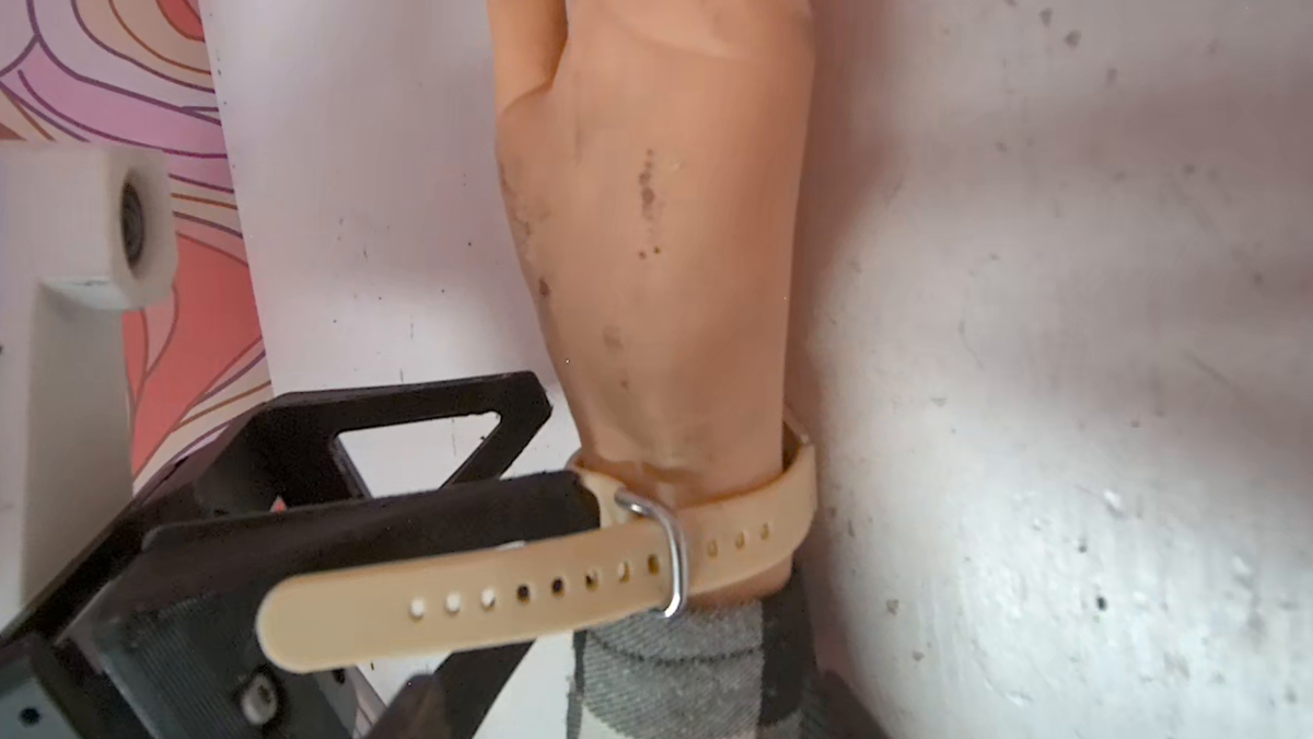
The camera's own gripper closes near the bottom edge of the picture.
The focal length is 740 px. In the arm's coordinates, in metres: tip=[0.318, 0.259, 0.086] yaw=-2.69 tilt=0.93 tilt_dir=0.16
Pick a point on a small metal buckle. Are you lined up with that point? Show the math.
Small metal buckle: at (629, 503)
Where the gripper would land if lowered vertically: (946, 526)
Error right in the picture ~ -0.038 m
Error up in the picture ~ 0.004 m
Picture right, in the arm's axes = (cos(yaw), sin(yaw)) = (cos(-2.69), sin(-2.69)) = (-0.900, -0.436)
Picture up, in the arm's axes = (-sin(yaw), cos(yaw)) = (0.436, -0.900)
Move = error right * picture right + error up * picture up = -0.038 * (-0.900, -0.436) + 0.004 * (0.436, -0.900) = (0.036, 0.013) m
New position = tip + move = (0.318, 0.259) + (0.036, 0.013) = (0.354, 0.272) m
Distance to move = sqrt(0.036**2 + 0.013**2) = 0.038 m
Lined up (within 0.02 m)? 0.038 >= 0.02, so no
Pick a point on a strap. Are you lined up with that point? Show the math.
Strap: at (506, 593)
Where the gripper would land if lowered vertically: (946, 526)
Error right in the picture ~ -0.034 m
Error up in the picture ~ -0.002 m
Picture right, in the arm's axes = (cos(yaw), sin(yaw)) = (cos(-2.69), sin(-2.69)) = (-0.900, -0.436)
Picture up, in the arm's axes = (-sin(yaw), cos(yaw)) = (0.436, -0.900)
Move = error right * picture right + error up * picture up = -0.034 * (-0.900, -0.436) + (-0.002) * (0.436, -0.900) = (0.030, 0.017) m
New position = tip + move = (0.318, 0.259) + (0.030, 0.017) = (0.348, 0.276) m
Distance to move = sqrt(0.030**2 + 0.017**2) = 0.034 m
Lined up (within 0.02 m)? 0.034 >= 0.02, so no
